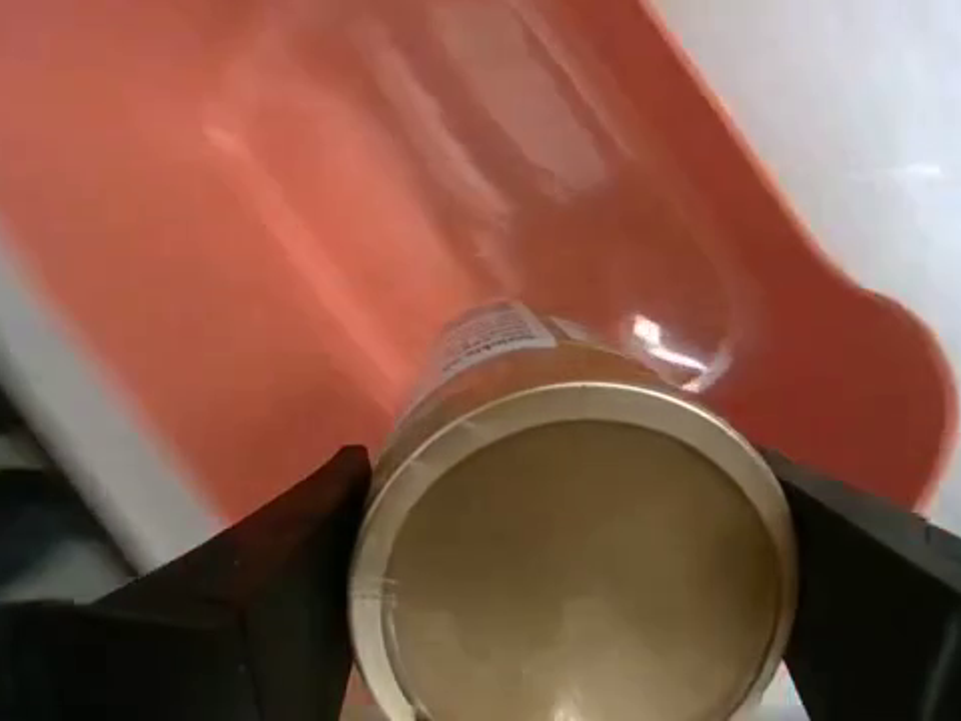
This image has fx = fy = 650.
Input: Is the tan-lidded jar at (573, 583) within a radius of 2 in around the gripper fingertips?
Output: Yes
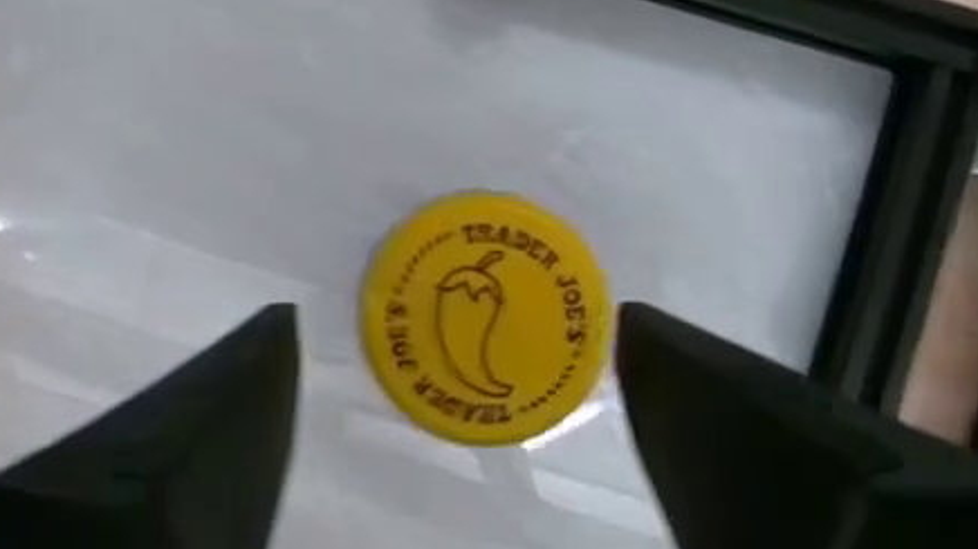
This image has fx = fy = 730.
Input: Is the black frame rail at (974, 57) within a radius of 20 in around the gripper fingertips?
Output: Yes
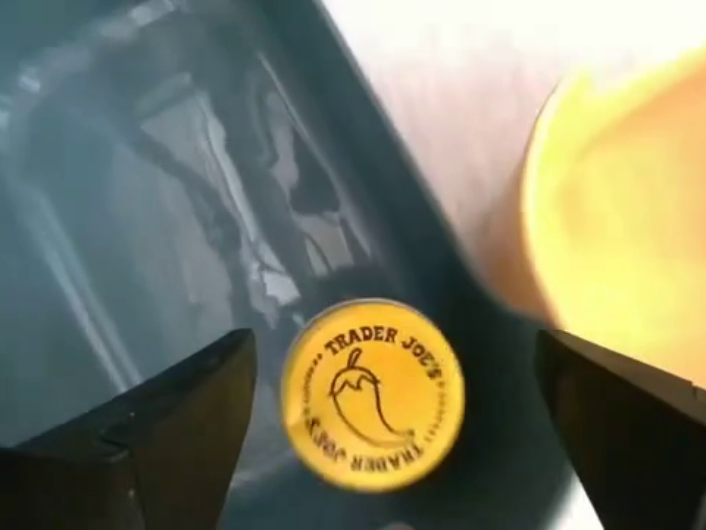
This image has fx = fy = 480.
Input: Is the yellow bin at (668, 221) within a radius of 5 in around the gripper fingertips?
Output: No
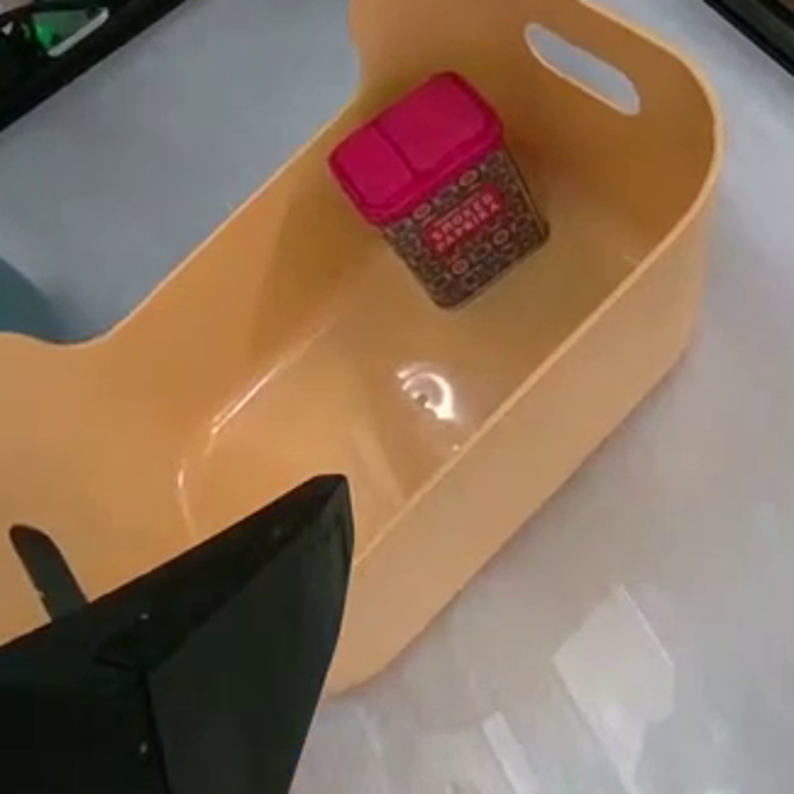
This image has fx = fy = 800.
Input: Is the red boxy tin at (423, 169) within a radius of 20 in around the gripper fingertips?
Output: Yes
